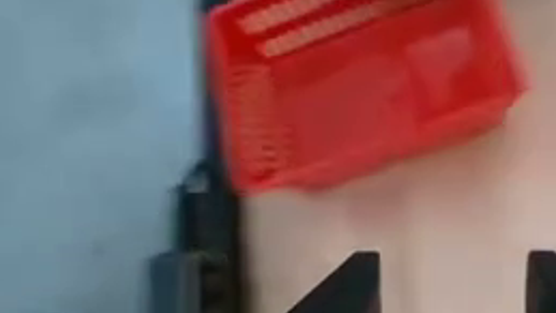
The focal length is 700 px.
[INFO] the spot at pixel (378, 116) / the spot at pixel (447, 58) distance (cm): 5.3
[INFO] the spot at pixel (140, 243) / the spot at pixel (189, 16) distance (cm): 49.6
[INFO] the spot at pixel (215, 140) / the spot at pixel (522, 112) distance (cm): 18.6
[INFO] depth at the spot at pixel (140, 243) (cm): 140.0
[INFO] nearer item, the spot at pixel (189, 16) vs the spot at pixel (447, 58): spot at pixel (447, 58)
[INFO] farther from lens, the spot at pixel (215, 140) or the spot at pixel (144, 52): spot at pixel (144, 52)
[INFO] camera depth of the spot at pixel (378, 116) (cm): 40.6
